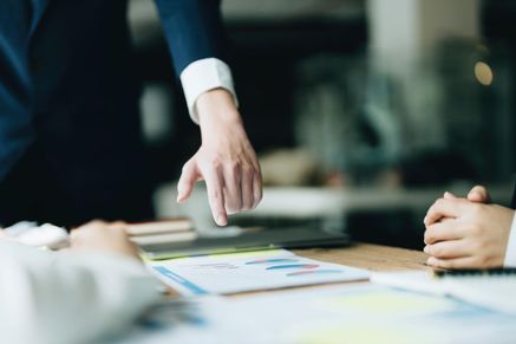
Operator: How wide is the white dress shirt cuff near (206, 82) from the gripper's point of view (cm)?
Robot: 7.3cm
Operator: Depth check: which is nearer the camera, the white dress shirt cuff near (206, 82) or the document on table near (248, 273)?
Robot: the document on table
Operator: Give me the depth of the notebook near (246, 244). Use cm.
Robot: 134.0cm
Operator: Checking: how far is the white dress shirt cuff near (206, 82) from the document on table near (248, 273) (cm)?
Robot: 37.8cm
